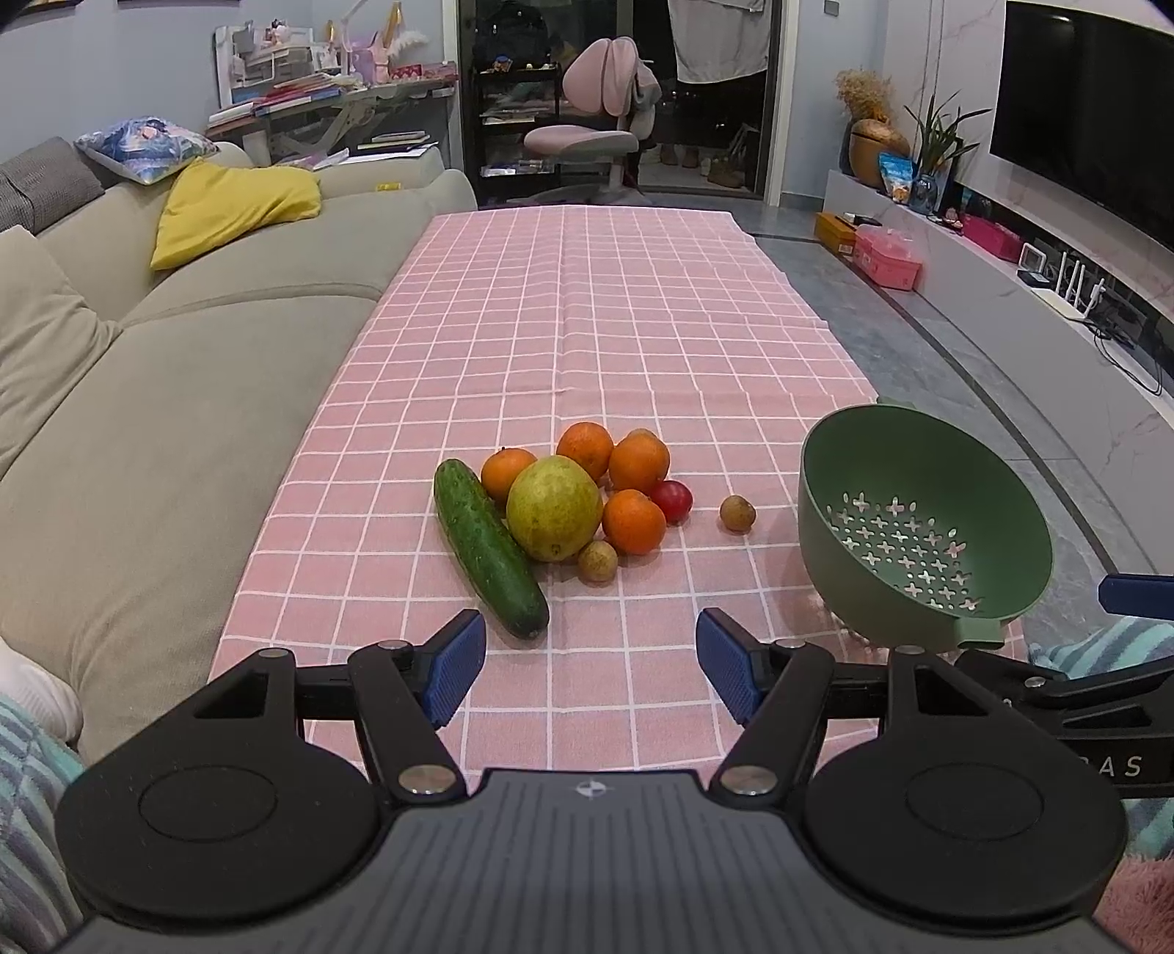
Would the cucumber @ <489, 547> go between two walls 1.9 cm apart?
no
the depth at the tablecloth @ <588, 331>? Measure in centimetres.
59.8 cm
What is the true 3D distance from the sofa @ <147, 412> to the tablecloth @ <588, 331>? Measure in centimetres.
54.6 cm
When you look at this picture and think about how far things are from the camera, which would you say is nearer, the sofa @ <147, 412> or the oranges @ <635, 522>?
the oranges
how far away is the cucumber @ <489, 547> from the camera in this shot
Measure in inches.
12.8 in
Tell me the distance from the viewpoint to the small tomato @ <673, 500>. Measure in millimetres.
382 mm
